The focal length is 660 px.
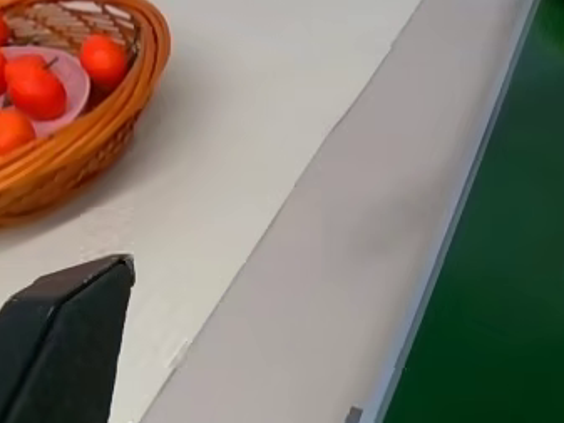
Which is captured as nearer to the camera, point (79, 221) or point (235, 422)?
point (235, 422)

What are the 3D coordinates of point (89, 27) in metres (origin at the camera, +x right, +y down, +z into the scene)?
(-0.157, -0.150, 0.544)

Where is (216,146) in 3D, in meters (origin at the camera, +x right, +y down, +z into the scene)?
(-0.048, -0.048, 0.490)

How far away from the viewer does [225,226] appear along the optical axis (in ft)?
1.405

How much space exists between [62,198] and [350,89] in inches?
9.16

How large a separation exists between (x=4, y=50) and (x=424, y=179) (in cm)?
34.3

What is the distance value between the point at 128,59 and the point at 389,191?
22.1 centimetres

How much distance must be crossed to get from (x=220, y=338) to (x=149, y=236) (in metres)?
0.097

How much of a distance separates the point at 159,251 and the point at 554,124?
0.806 ft

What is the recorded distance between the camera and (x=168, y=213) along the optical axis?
443 mm

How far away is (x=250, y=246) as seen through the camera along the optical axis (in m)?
0.414

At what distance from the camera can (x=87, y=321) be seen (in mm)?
82

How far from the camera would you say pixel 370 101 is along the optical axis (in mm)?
510

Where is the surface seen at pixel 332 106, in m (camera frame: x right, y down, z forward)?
(0.039, -0.081, 0.511)

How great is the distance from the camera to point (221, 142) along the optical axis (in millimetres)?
492

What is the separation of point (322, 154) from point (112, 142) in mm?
144

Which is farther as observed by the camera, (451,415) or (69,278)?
(451,415)

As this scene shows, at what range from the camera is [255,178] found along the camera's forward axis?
46.0cm

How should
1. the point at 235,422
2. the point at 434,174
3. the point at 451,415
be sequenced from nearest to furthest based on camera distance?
the point at 451,415, the point at 235,422, the point at 434,174

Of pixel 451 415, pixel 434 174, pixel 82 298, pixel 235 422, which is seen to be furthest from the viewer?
pixel 434 174

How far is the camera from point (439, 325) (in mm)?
273

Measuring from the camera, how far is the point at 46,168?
388 mm

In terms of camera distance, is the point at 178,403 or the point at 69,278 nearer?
the point at 69,278
